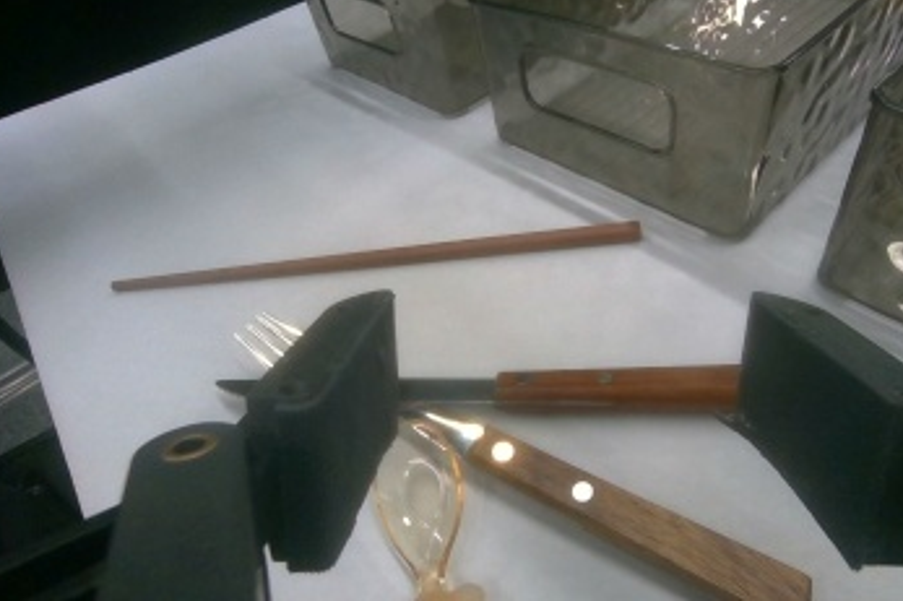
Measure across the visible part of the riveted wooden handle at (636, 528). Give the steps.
True size: about 1.3 cm
Opposite edges: (628, 548), (648, 503)
Size in the image = sqrt((648 - 628)^2 + (548 - 503)^2) = 49 px
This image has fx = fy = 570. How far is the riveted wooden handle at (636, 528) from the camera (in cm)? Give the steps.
Depth = focal length * true size / size in the image = 570 * 1.3 / 49 = 15.1 cm
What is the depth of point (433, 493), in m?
0.181
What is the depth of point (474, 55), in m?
0.324
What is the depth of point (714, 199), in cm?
22.5
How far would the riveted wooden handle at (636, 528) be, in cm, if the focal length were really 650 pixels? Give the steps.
Depth = focal length * true size / size in the image = 650 * 1.3 / 49 = 17.2 cm
